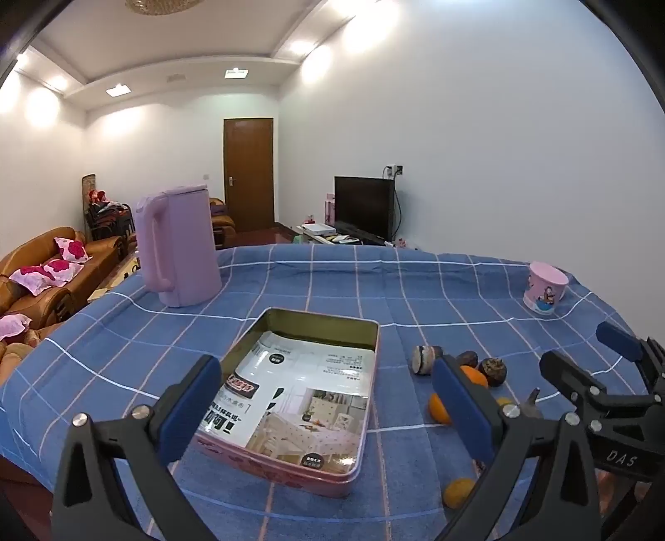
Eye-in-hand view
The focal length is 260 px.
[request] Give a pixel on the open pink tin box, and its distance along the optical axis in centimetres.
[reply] x=366, y=420, 17.2 cm
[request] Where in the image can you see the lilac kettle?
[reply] x=177, y=246
